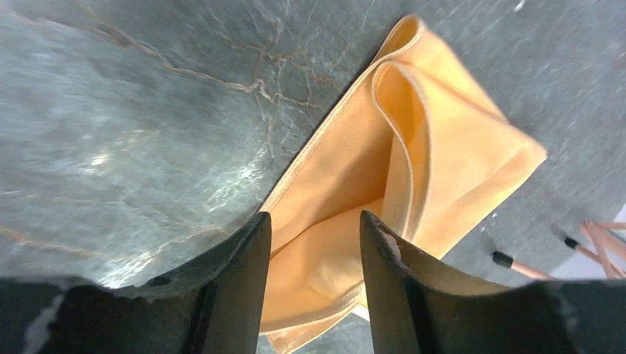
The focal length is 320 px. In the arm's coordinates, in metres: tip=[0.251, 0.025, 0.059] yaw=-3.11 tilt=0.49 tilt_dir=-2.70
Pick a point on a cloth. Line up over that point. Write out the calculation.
Cloth: pixel (415, 155)
Spot straight below the gripper: (275, 160)
Offset right in the picture: about 0.061 m
Offset up in the picture: about 0.013 m
Picture right, in the arm's axes = (cos(yaw), sin(yaw)) = (cos(-3.11), sin(-3.11)) = (-1.000, -0.032)
Picture up, in the arm's axes = (-sin(yaw), cos(yaw)) = (0.032, -1.000)
Move = offset right * picture right + offset up * picture up = 0.061 * (-1.000, -0.032) + 0.013 * (0.032, -1.000) = (-0.061, -0.015) m
Goal = tip + move = (0.251, 0.025) + (-0.061, -0.015) = (0.190, 0.010) m
Distance to move = sqrt((-0.061)^2 + (-0.015)^2) = 0.063 m
Already lined up (within 0.02 m)? 0.063 >= 0.02, so no
